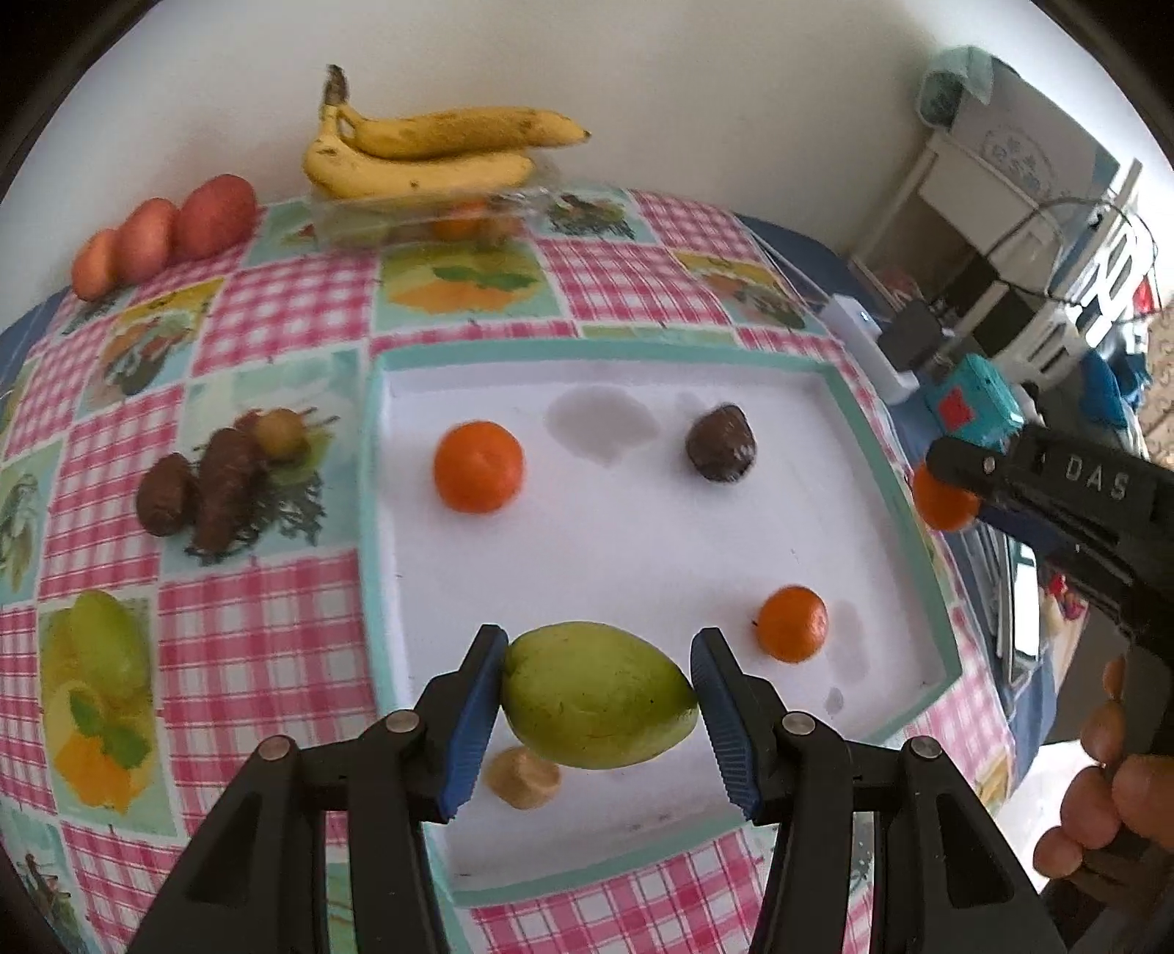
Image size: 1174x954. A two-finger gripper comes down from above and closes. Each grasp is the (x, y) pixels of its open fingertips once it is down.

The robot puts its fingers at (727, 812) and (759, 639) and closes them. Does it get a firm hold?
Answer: No

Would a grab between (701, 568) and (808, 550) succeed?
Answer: No

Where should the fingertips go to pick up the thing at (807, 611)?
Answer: [[761, 575], [797, 684]]

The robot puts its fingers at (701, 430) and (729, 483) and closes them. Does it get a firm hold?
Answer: No

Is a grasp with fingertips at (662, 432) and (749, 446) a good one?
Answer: Yes

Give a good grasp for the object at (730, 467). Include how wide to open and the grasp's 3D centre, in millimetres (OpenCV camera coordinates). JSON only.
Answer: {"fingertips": [[693, 414], [737, 501]], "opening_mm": 57, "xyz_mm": [65, -32, 236]}

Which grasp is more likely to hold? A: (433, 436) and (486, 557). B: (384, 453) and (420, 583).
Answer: A

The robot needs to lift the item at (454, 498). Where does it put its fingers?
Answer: [[411, 482], [546, 485]]

